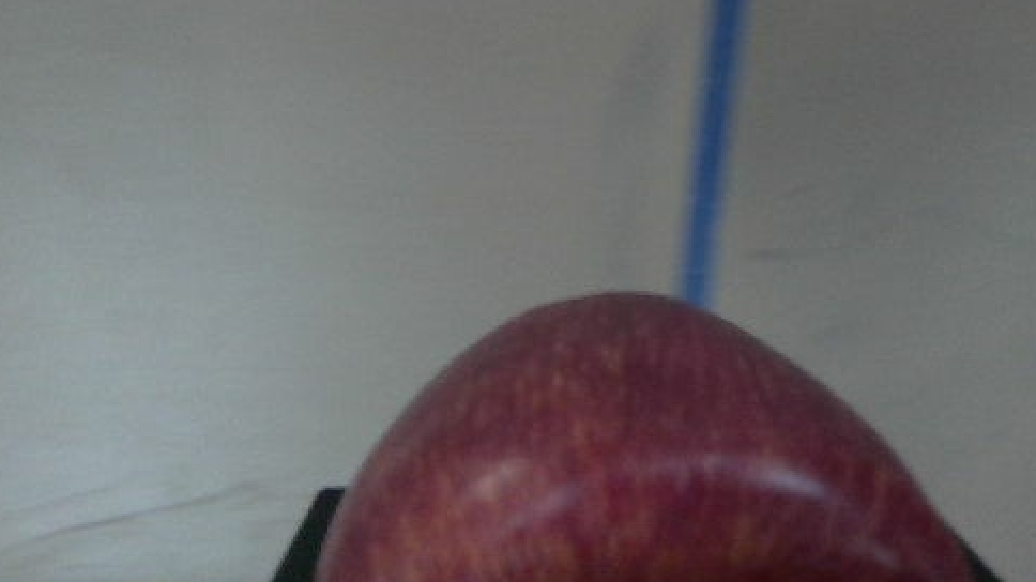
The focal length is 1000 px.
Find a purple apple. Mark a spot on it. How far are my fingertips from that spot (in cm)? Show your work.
Where the fingertips would meet: at (610, 520), depth ≈ 16.0 cm
Purple apple: at (621, 493), depth ≈ 11.0 cm
Ahead = object depth - fingertip depth = 11.0 - 16.0 = -5.0 cm
Right of the fingertips ≈ -0.2 cm
Down from the fingertips ≈ -2.1 cm
Distance = sqrt(ahead^2 + right^2 + down^2) = sqrt((-5.0)^2 + (-0.2)^2 + (-2.1)^2) = 5.4 cm
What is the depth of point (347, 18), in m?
0.28
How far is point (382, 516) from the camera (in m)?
0.12
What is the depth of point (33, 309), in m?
0.29
